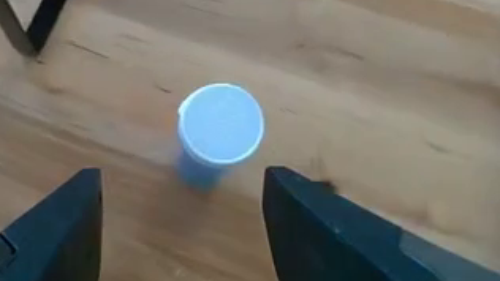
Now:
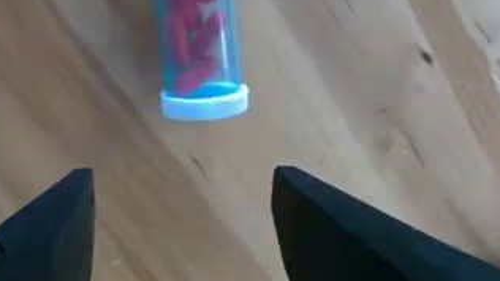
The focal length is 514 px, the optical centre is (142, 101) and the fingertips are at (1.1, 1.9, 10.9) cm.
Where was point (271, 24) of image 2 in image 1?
[172, 43]
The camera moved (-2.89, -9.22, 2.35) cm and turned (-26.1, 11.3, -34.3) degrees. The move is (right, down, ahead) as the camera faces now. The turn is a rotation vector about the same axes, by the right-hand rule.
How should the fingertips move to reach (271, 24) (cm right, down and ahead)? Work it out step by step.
Match in image 1: (172, 43)
Lens distortion: small
Without the rotation = (172, 43) rotated by (26.1, -11.3, 34.3) degrees = (181, -210)
Shift in y = -210 − 24 = -234 px
Pixels from centre = -210 − 101 = -311 px
Depth = (focal length × move down − pixels from centre × move ahead) / shift = (514 × (-9.22) − (-311) × 2.35) / (-234) = (-4739.08 − (-730.85)) / (-234) = -4008.23 / (-234) = 17.1 cm
Right of the camera = (x − centre x) × depth / focal length = (271 − 142) × 17.1 / 514 = 4.3 cm
Down from the camera = (y − centre y) × depth / focal length = (24 − 101) × 17.1 / 514 = -2.6 cm
Offset = (right, down, depth) − fingertips = (4.3, -2.6, 17.1) − (1.1, 1.9, 10.9) = (3.2, -4.5, 6.2) cm
Is that point where the fingertips would close? no
